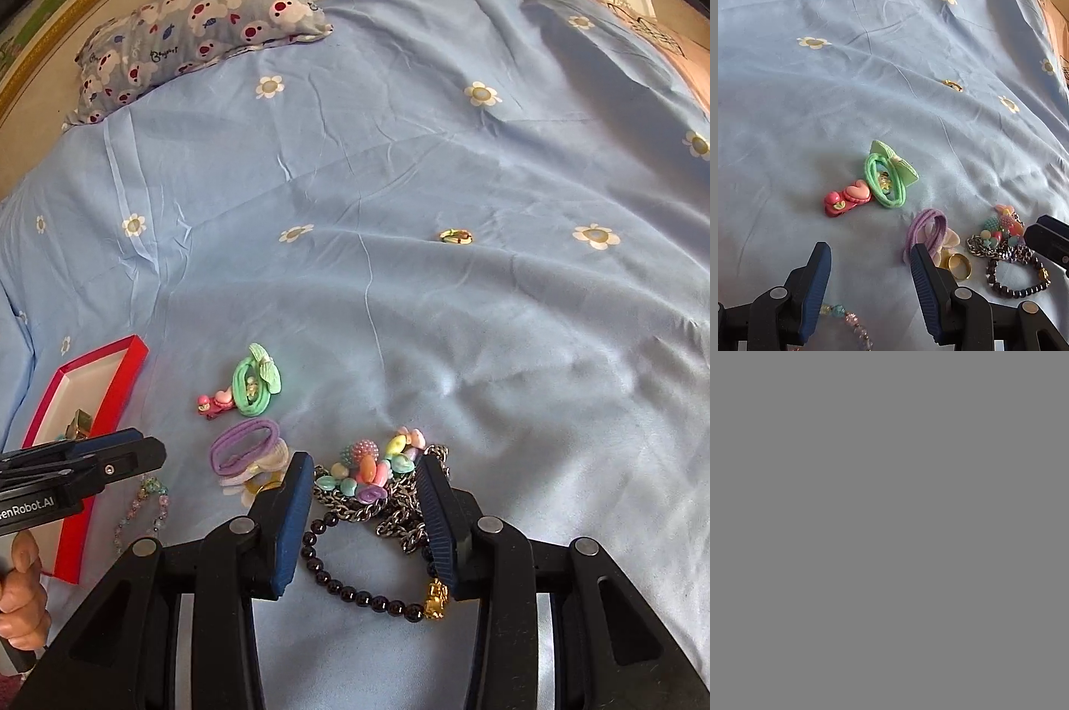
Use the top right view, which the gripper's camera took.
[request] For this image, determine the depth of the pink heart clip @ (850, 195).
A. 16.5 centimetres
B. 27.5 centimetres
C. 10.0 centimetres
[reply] A.
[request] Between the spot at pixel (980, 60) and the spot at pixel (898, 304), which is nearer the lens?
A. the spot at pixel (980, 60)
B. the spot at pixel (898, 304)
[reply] B.
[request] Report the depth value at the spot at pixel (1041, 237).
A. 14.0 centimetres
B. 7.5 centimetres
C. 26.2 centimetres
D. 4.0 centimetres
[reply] A.
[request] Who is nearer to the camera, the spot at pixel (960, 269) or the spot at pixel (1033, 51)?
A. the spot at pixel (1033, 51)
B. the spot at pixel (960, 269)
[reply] B.
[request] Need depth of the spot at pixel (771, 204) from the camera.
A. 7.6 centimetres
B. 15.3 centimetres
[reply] B.
